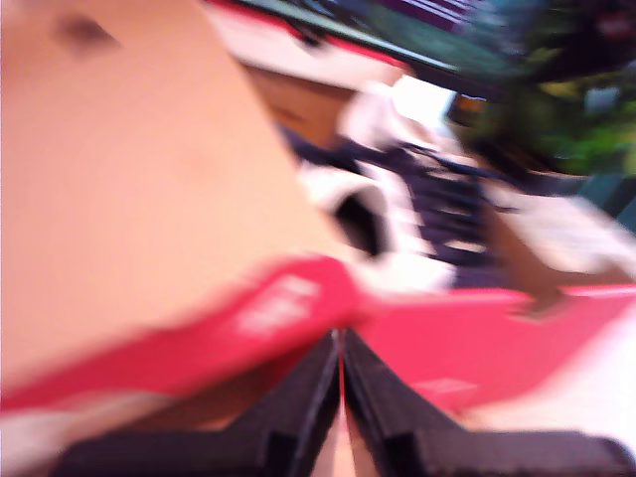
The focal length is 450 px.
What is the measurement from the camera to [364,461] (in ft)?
0.313

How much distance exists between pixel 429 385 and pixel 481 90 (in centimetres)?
43.9

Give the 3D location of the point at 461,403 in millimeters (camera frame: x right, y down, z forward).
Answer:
(80, 95, 274)

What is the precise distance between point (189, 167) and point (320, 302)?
12.9 cm

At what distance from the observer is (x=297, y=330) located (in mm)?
145

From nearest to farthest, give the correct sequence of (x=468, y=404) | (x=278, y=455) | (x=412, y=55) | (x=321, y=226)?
(x=278, y=455) → (x=321, y=226) → (x=468, y=404) → (x=412, y=55)

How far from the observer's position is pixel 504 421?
0.989 feet

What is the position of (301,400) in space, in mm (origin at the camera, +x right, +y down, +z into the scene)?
(-6, 30, 89)

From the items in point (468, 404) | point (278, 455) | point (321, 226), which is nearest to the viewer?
point (278, 455)

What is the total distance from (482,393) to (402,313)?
137 mm

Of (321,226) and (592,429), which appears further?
(592,429)

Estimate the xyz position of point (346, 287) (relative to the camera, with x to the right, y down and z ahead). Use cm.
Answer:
(0.5, 1.3, 14.1)

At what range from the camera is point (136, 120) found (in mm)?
264

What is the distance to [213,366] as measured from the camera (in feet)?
0.461

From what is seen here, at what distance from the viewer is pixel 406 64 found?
1.570ft

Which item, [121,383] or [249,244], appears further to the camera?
[249,244]

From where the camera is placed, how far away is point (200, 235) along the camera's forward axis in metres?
0.203

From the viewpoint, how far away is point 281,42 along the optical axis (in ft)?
1.375

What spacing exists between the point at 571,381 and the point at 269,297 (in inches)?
12.85

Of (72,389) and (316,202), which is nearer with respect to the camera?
(72,389)

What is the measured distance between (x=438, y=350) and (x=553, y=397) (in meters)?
0.192

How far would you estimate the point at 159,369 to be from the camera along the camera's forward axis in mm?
135

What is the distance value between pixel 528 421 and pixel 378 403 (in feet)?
0.890
